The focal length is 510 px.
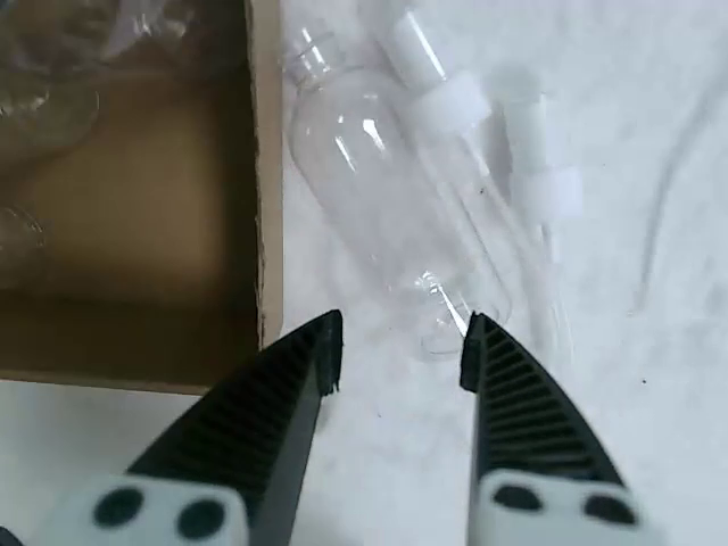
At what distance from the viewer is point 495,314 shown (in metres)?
0.217

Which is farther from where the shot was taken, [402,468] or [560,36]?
[402,468]

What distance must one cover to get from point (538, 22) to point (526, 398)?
0.444 ft

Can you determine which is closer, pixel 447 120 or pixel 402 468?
pixel 447 120

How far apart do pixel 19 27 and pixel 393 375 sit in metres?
0.195

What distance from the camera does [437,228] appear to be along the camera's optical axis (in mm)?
200

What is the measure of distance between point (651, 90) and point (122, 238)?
209 mm

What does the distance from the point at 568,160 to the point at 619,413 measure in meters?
0.123

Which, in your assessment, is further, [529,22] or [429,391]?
[429,391]

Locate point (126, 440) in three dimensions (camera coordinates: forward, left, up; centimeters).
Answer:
(24.7, 11.8, -8.0)

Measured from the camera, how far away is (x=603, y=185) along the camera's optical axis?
0.193 m

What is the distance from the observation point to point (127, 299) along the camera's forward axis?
0.219 meters

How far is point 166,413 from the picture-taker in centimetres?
24.1

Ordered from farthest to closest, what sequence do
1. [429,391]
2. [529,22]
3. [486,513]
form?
[429,391], [529,22], [486,513]

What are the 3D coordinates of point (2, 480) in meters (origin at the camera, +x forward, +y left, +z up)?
(0.257, 0.188, -0.105)

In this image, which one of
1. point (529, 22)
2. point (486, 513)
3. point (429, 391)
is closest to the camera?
point (486, 513)

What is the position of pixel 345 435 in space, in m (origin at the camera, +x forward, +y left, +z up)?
(0.240, 0.013, -0.076)

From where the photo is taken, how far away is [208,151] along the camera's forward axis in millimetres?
197

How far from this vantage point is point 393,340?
0.222m

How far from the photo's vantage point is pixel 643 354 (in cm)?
22.5

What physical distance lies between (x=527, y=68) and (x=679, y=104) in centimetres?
5.7

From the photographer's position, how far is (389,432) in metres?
0.238

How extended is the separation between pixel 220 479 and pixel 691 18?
7.94 inches
